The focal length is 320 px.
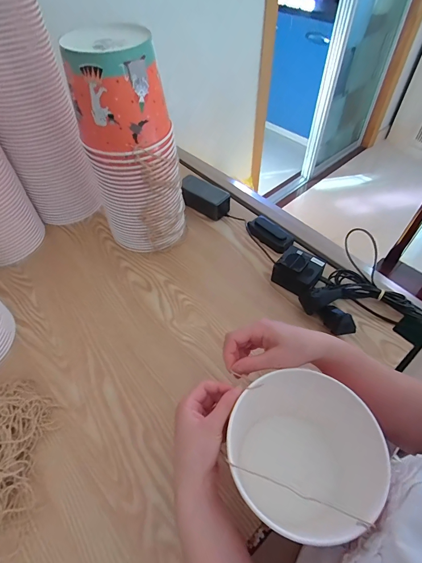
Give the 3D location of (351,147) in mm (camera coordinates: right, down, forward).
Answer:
(999, -951, 2292)

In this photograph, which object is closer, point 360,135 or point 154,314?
point 154,314

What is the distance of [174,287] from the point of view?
2.072 feet

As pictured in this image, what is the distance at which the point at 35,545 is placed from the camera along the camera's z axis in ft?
1.27

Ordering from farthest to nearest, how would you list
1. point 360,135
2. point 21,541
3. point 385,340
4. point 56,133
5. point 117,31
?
1. point 360,135
2. point 56,133
3. point 385,340
4. point 117,31
5. point 21,541

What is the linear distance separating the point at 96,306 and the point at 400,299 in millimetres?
562

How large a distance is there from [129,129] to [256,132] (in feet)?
3.94

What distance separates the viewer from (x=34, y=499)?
0.42 metres

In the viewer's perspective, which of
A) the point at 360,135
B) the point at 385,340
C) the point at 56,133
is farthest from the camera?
the point at 360,135

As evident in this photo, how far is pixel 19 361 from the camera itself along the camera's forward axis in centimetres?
53.3

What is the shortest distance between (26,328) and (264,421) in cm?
43.8

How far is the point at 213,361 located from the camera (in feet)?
1.75

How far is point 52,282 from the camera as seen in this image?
64.6cm

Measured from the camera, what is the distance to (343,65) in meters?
1.86

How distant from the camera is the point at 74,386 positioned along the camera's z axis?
0.51m

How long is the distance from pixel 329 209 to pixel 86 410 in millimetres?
1924

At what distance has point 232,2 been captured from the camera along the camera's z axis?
1177 millimetres

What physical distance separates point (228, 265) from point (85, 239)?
1.075 ft

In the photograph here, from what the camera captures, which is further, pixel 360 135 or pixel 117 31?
pixel 360 135

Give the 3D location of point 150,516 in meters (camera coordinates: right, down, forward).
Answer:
(-0.077, 0.298, 0.410)

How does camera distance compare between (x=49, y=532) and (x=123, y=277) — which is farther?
(x=123, y=277)

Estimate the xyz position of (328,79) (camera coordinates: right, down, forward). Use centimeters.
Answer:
(69.6, -119.5, 191.4)

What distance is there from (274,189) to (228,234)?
159.5 centimetres
